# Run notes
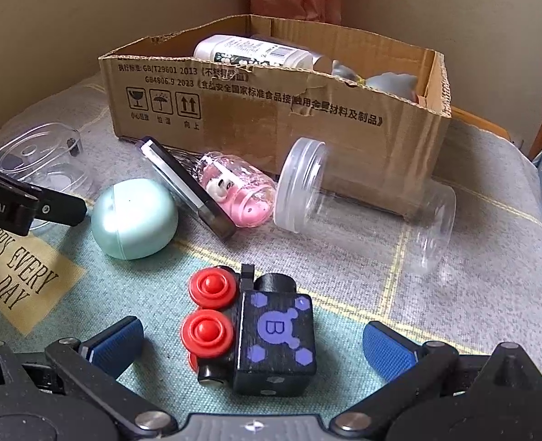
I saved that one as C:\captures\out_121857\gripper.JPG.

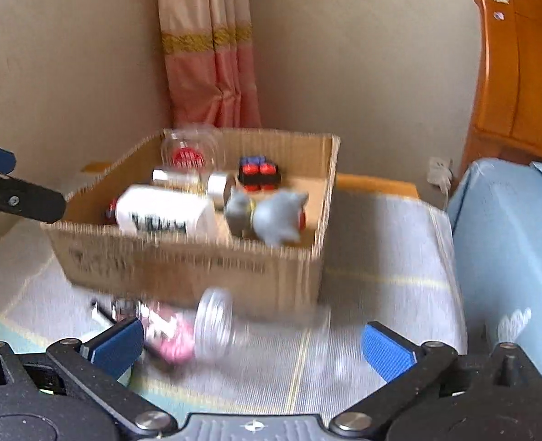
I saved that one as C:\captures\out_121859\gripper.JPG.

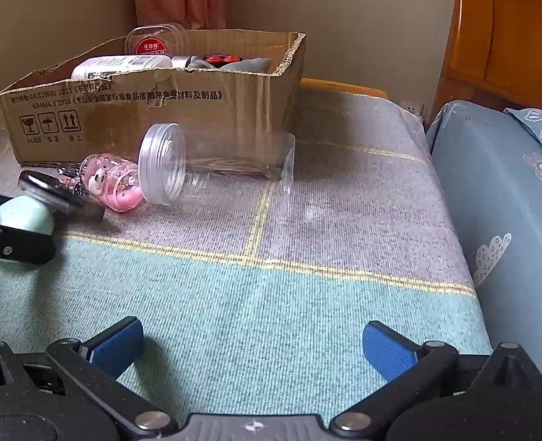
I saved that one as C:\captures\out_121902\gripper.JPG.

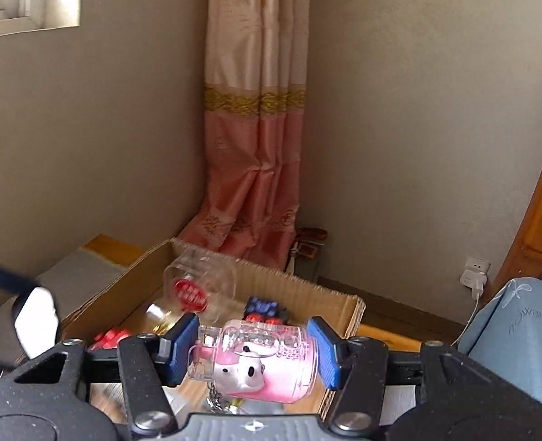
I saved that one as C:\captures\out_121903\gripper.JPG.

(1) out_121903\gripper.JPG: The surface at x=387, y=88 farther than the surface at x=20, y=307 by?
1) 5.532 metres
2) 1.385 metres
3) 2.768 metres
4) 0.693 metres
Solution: 4
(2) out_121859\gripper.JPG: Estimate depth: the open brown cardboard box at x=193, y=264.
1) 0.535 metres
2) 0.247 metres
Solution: 2
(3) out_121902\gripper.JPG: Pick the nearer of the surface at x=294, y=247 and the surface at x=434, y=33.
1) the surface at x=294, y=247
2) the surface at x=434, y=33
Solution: 1
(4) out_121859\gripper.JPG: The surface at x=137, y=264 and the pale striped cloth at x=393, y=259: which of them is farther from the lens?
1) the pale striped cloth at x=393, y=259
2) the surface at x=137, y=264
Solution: 1
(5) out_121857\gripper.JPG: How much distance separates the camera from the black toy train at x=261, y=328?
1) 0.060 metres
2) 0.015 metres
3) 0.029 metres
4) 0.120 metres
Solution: 4
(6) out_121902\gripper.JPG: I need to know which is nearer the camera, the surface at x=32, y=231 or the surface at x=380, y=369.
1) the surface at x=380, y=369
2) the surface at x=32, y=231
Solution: 1
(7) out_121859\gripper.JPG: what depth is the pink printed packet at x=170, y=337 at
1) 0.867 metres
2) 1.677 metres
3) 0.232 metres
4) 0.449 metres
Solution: 3
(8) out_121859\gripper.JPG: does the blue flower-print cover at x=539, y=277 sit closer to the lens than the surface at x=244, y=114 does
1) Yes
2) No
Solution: 1
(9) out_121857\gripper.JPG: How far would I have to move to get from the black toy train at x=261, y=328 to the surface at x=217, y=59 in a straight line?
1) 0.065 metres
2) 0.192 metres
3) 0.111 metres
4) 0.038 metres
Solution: 2
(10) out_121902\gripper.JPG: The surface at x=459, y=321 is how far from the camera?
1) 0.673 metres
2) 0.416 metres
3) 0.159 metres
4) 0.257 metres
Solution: 3
